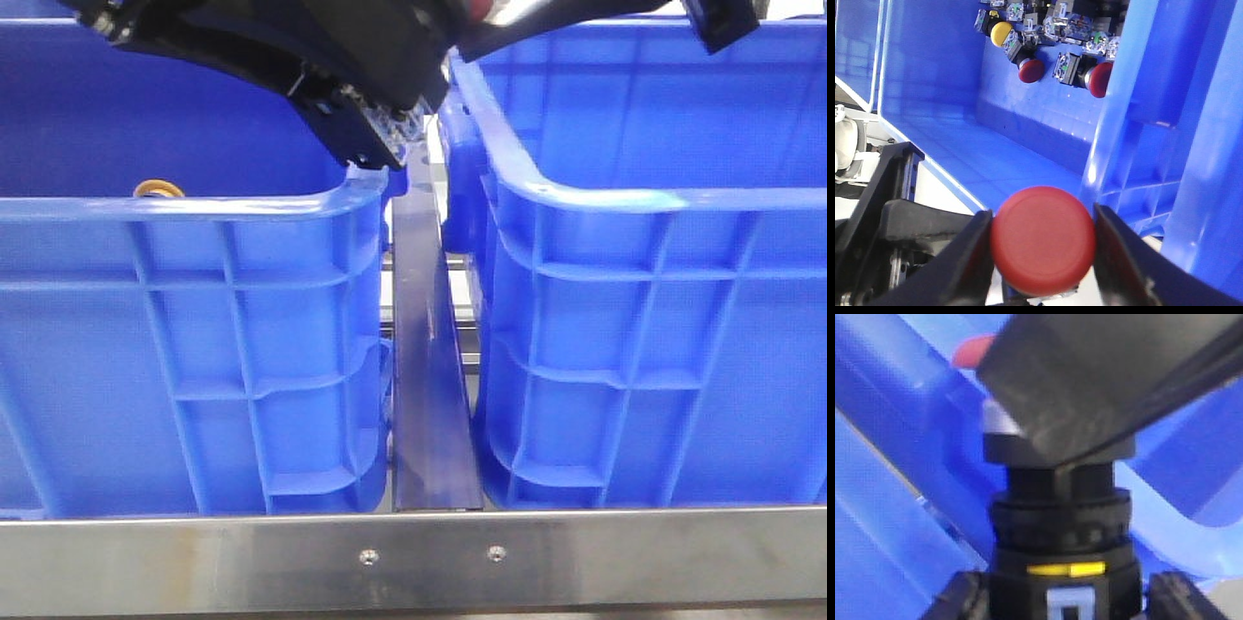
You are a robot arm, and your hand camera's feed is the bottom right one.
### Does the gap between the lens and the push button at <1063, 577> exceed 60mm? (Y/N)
Y

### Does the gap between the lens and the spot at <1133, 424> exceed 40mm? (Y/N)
Y

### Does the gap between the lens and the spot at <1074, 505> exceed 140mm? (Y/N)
N

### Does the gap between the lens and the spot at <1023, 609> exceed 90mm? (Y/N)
Y

